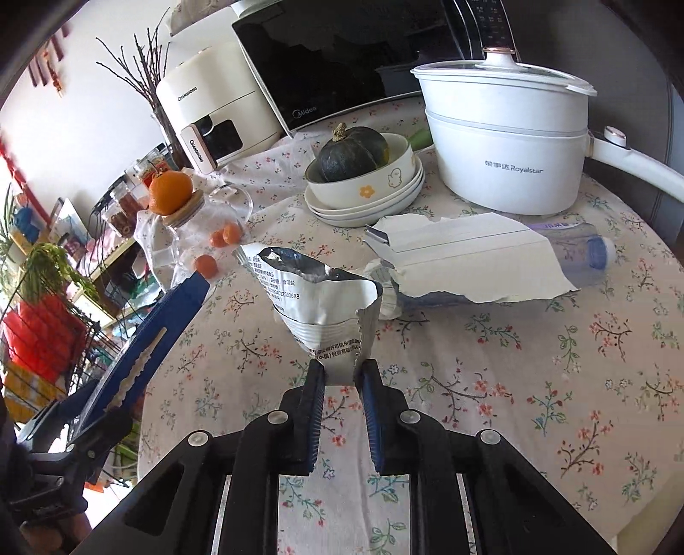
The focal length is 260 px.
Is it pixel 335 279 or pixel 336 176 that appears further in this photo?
pixel 336 176

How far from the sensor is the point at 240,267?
386 millimetres

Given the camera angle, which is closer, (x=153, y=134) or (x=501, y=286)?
(x=501, y=286)

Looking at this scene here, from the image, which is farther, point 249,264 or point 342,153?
point 342,153

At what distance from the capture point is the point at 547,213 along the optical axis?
0.753ft

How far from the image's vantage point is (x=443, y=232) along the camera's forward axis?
0.681 feet

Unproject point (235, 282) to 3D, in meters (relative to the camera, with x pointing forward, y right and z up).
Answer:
(0.363, -0.159, 0.026)

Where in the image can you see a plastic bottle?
[586,252]

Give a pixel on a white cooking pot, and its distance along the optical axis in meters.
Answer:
(505, 149), 0.194 meters

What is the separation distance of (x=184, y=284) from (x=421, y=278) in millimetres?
163

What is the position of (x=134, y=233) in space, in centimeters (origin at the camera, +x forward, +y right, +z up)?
(53.7, -57.4, 18.3)

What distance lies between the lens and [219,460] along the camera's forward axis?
6.2cm

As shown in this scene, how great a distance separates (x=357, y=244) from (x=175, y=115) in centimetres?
49.8

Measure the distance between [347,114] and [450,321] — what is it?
1.326 feet

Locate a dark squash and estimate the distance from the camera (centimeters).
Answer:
(352,152), 27.9 centimeters

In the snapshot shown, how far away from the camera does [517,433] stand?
14.1 cm

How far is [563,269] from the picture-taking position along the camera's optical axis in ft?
0.652

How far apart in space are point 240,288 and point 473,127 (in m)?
0.354

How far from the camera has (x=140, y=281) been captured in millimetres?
700

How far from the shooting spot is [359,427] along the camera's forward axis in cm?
19.1
